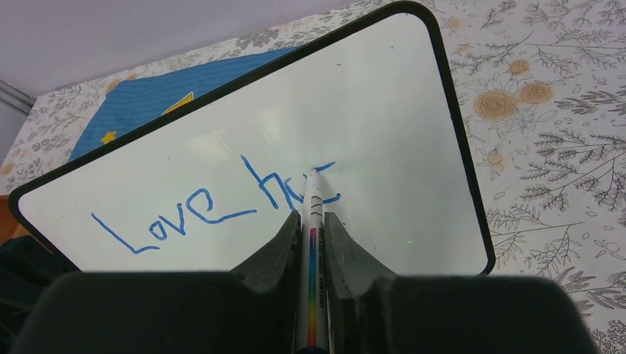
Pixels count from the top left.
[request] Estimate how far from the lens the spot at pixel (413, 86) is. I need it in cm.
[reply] 17.7 centimetres
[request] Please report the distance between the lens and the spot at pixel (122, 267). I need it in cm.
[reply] 24.8 centimetres
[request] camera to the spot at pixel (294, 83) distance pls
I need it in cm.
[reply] 17.9 centimetres
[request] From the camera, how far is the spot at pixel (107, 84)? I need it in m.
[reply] 0.620 metres
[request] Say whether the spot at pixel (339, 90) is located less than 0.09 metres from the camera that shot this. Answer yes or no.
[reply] No
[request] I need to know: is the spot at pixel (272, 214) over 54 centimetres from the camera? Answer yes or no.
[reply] No
